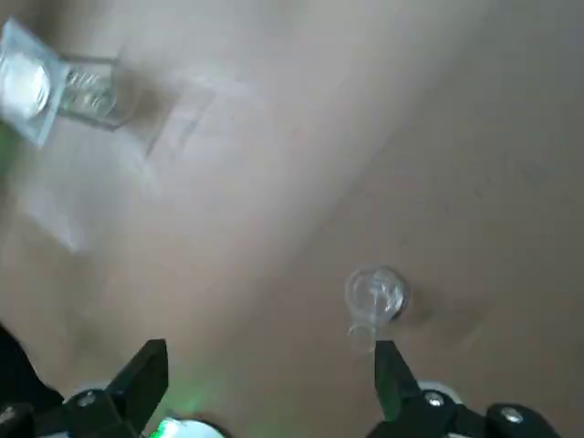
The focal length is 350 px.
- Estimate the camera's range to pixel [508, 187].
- approximately 17.9 inches
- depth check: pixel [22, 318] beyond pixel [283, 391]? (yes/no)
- yes
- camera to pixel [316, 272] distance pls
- approximately 21.8 inches
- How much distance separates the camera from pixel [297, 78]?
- approximately 20.1 inches
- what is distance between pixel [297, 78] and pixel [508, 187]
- approximately 12.7 inches
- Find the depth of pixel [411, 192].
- approximately 19.3 inches
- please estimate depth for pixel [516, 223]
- approximately 18.0 inches
